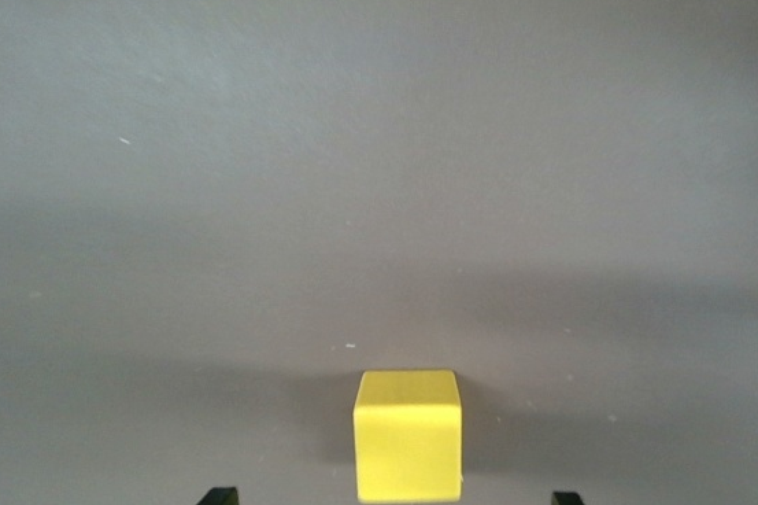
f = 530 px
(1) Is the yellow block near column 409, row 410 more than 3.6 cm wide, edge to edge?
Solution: yep
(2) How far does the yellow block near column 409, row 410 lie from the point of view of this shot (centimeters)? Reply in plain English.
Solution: I'd say 24.4 cm.
